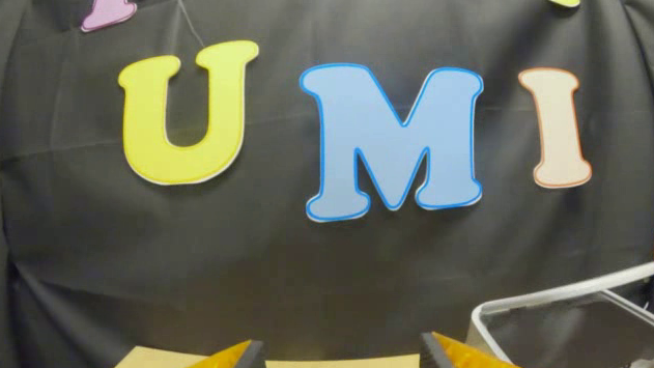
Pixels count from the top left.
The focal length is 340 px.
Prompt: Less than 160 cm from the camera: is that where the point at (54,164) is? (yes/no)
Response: Yes.

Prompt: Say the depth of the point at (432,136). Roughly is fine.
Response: 68 cm.

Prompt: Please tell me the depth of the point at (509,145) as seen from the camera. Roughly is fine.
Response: 70 cm.

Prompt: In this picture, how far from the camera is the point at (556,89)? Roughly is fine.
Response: 67 cm.

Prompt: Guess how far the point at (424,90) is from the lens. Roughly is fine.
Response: 68 cm.

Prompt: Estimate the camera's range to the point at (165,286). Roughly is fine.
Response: 69 cm.

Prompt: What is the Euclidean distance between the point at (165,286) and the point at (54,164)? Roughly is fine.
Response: 49 cm.

